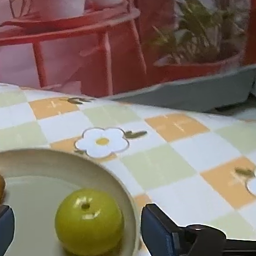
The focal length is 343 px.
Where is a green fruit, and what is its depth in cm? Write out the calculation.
Pixel: (89, 222)
Edge pixels: (54, 223), (124, 223)
Span in pixels = 124 − 54 = 70 px
Actual span ≈ 4.7 cm
Distance = focal length × actual span ÷ span in pixels = 343 × 4.7 ÷ 70 = 23.0 cm
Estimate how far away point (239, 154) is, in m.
0.309
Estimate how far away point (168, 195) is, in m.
0.279
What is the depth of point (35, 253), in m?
0.241
